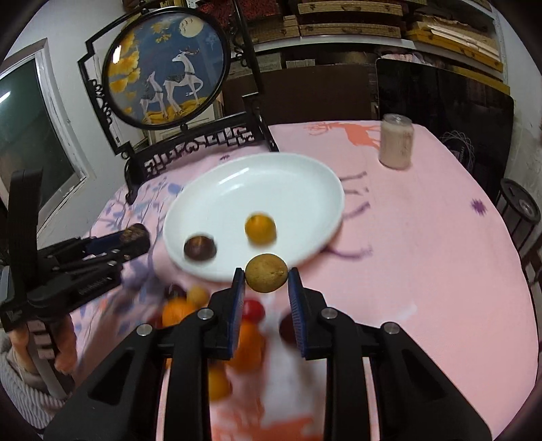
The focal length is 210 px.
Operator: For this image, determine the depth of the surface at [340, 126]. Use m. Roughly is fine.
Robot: 0.49 m
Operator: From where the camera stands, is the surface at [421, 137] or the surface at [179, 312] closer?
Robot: The surface at [179, 312]
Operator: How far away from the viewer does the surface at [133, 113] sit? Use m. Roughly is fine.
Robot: 0.36 m
